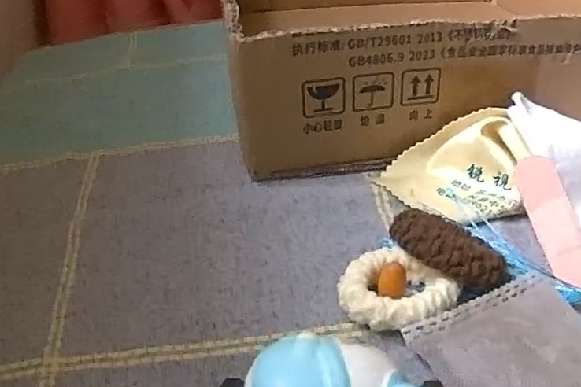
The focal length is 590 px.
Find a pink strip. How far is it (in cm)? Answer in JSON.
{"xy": [558, 222], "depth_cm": 24.5}
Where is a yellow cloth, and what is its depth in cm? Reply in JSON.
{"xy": [468, 178], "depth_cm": 27.8}
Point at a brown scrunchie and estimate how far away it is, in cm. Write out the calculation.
Location: (448, 249)
Opposite edges: (395, 216), (501, 282)
Span in pixels = √((501 - 395)² + (282 - 216)²) = 125 px
Actual span ≈ 4.7 cm
Distance = focal length × actual span / span in pixels = 590 × 4.7 / 125 = 22.2 cm
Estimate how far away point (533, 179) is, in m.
0.249
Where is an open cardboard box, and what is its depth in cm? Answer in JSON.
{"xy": [444, 57], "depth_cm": 26.5}
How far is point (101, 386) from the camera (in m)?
0.193
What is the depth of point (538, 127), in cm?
24.6
